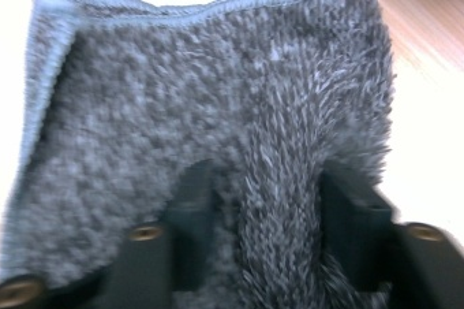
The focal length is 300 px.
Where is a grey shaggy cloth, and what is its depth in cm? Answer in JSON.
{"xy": [243, 84], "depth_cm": 10.8}
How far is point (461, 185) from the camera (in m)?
0.12
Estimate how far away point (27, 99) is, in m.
0.11
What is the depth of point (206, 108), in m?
0.11
